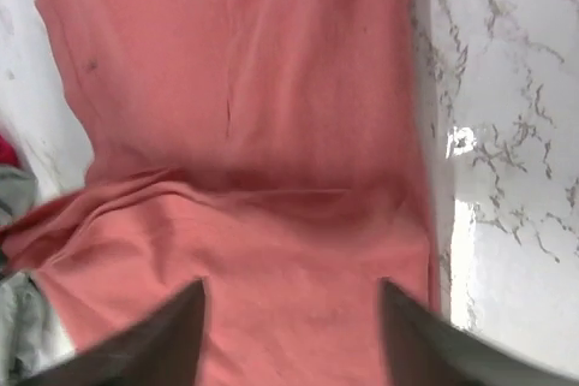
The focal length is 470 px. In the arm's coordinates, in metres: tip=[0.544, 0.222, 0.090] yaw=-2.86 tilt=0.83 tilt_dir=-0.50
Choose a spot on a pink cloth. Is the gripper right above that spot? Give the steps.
Pink cloth: pixel (237, 67)
Where the gripper would land: (366, 248)
Offset right in the image ≈ -0.081 m
Offset up in the image ≈ 0.068 m
Image right, in the arm's axes = (cos(yaw), sin(yaw)) = (cos(-2.86), sin(-2.86)) = (-0.961, -0.278)
Image up, in the arm's axes = (-sin(yaw), cos(yaw)) = (0.278, -0.961)
Move = offset right × image right + offset up × image up = -0.081 × (-0.961, -0.278) + 0.068 × (0.278, -0.961) = (0.097, -0.043) m
New position = tip + move = (0.544, 0.222) + (0.097, -0.043) = (0.641, 0.179) m
Distance to move = √(0.097² + (-0.043)²) = 0.106 m
Lined up (within 0.02 m)? 0.106 ≥ 0.02, so no
